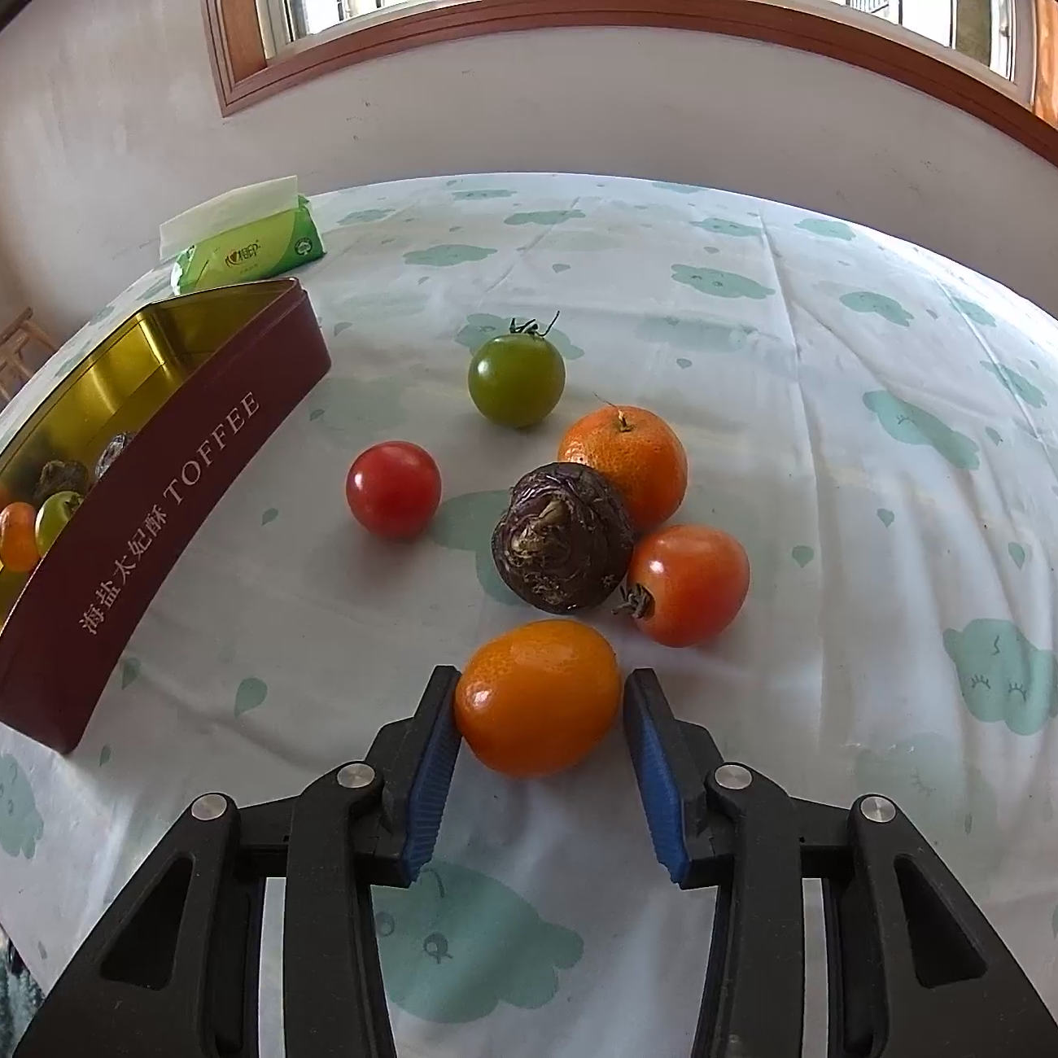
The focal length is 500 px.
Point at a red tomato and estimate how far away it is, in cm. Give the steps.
Position in the image: (393, 489)
Opposite edges: (393, 441), (393, 542)
Size in pixels = 542 - 441 = 101 px
Real size ≈ 3.2 cm
Distance from the camera = focal length · real size / size in pixels = 500 · 3.2 / 101 = 15.8 cm
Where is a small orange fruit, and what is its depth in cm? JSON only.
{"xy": [538, 697], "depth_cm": 9.8}
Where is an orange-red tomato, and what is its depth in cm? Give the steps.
Position in the image: (688, 583)
Opposite edges: (666, 646), (706, 527)
Size in pixels = √((706 - 666)² + (646 - 527)²) = 126 px
Real size ≈ 3.2 cm
Distance from the camera = focal length · real size / size in pixels = 500 · 3.2 / 126 = 12.7 cm
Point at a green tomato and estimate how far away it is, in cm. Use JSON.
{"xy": [515, 381], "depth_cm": 16.9}
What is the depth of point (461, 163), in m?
0.633
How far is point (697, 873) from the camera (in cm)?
6.3
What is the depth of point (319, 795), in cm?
6.9
